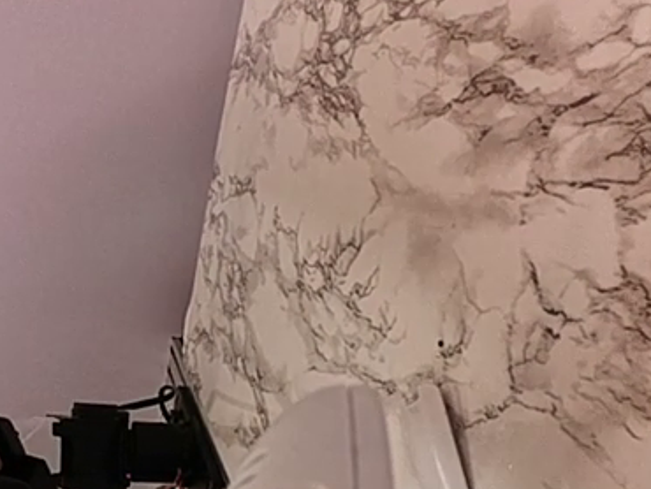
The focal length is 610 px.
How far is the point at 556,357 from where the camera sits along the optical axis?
179mm

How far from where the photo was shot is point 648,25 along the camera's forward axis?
0.517 ft

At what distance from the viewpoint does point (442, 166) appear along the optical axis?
255 millimetres

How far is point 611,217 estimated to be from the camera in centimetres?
16.7

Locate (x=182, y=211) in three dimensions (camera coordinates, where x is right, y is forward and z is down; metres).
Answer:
(-0.175, 0.729, -0.041)

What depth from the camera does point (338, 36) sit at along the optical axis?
0.38 meters

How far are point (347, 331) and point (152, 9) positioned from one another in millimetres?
529

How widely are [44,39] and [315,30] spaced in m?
0.39

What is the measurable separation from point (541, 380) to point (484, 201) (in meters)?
0.07

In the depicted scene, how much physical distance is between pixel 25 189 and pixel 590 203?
0.65 metres

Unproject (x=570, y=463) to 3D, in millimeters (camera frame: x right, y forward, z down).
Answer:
(75, 164, 63)

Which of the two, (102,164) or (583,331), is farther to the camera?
(102,164)

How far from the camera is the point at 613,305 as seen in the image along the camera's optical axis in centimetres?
16.2

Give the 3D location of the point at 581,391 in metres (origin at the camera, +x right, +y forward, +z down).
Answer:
(0.077, 0.167, 0.042)

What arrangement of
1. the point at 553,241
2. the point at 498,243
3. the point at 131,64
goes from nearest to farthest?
the point at 553,241
the point at 498,243
the point at 131,64

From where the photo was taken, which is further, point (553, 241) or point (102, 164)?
point (102, 164)

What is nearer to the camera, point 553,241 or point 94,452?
point 553,241

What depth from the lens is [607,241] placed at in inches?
6.56

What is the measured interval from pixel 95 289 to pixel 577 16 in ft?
2.15

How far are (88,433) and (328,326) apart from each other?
302 mm

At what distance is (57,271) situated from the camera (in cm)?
68.8

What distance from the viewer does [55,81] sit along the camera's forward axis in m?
0.65

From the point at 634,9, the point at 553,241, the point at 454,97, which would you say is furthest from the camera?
the point at 454,97
